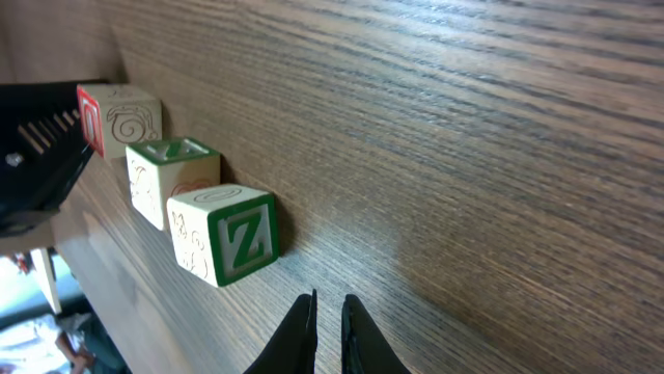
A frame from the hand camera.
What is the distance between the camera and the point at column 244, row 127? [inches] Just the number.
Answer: 5.4
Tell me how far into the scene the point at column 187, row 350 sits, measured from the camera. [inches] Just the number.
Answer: 9.8
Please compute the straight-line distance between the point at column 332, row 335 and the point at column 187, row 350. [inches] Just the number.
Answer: 6.8
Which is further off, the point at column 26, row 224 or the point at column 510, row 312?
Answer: point at column 26, row 224
